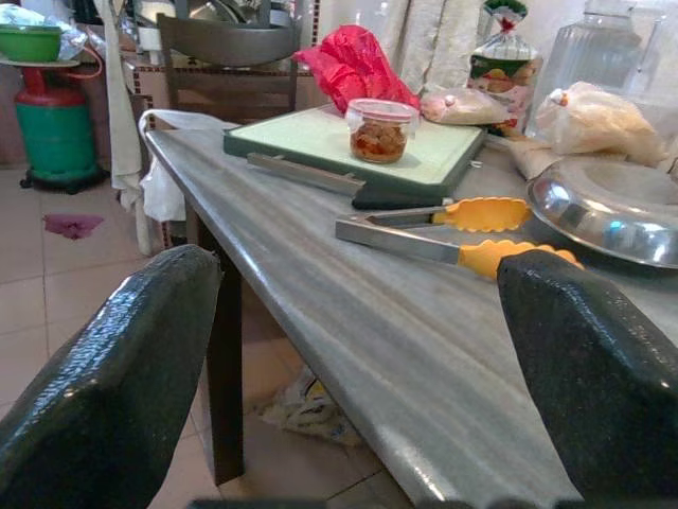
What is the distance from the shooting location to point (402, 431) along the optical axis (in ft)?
0.67

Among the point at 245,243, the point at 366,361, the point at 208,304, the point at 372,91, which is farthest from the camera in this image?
the point at 372,91

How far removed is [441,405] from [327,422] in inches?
31.18

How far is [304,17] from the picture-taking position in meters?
1.31

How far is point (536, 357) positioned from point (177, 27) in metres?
1.23

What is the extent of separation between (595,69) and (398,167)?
462 mm

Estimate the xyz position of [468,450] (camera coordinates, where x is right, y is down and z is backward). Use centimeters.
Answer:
(5.8, 9.3, -19.8)

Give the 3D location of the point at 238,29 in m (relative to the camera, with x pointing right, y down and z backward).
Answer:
(-0.269, -0.564, -1.116)

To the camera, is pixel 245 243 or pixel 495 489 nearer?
pixel 495 489

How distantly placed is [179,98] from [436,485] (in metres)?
1.18

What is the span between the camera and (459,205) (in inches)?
15.50

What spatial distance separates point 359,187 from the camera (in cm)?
43.9

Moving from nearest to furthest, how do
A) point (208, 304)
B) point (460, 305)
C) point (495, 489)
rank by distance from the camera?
point (208, 304) < point (495, 489) < point (460, 305)

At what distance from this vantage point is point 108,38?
3.957 ft

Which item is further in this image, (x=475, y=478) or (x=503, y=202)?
(x=503, y=202)

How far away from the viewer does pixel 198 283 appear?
0.09 m

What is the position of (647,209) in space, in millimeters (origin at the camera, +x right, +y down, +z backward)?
(252, -31, -358)

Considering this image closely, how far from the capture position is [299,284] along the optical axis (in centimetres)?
30.1

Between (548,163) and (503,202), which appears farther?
(548,163)

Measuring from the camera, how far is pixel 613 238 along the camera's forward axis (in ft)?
1.16

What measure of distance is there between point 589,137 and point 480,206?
190mm

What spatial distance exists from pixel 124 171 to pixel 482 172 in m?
1.18

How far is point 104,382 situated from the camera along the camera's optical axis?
57mm
